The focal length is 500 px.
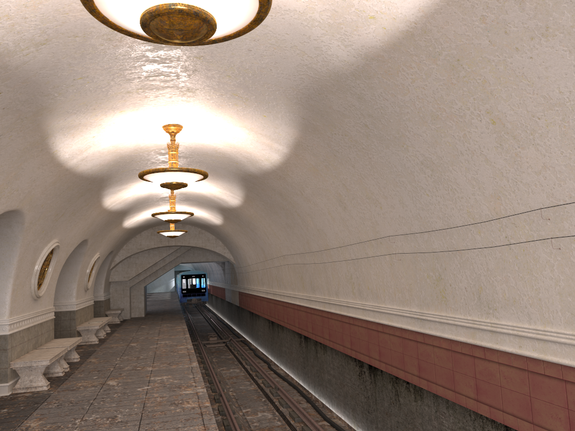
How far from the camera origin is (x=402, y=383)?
680 centimetres

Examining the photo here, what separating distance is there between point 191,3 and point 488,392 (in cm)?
433

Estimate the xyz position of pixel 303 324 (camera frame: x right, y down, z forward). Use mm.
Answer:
(369, 2521, 11494)

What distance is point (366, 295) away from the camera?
302 inches

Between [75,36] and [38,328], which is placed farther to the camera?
[38,328]

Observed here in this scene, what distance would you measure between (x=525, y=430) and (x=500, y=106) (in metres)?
2.78

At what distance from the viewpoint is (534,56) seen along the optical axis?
123 inches

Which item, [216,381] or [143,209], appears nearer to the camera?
[216,381]

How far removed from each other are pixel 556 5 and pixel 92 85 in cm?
439

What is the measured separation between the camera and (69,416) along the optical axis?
6654 mm

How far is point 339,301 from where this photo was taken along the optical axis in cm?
891

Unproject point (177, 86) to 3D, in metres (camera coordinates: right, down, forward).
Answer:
(-1.29, -1.52, 5.87)

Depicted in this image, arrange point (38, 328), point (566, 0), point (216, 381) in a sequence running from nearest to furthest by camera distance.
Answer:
1. point (566, 0)
2. point (38, 328)
3. point (216, 381)

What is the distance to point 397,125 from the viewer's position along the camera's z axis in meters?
4.82

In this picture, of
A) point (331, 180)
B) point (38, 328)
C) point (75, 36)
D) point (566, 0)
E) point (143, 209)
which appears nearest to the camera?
point (566, 0)

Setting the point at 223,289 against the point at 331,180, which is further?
the point at 223,289

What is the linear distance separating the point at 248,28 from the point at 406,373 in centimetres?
505

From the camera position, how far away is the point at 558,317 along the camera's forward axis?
12.7ft

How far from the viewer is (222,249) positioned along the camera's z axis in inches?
854

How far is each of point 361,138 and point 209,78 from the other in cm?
184

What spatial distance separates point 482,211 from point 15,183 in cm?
561

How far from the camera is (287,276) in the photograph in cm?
1270

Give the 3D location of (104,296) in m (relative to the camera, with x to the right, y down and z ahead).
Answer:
(-7.39, 3.28, 20.14)
